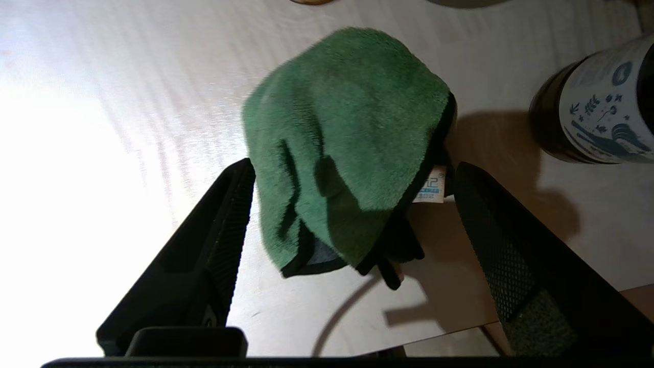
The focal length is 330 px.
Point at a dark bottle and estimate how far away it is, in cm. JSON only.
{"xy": [598, 101], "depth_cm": 15.8}
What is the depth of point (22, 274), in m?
0.282
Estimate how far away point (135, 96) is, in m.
0.264
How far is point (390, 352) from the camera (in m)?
0.252
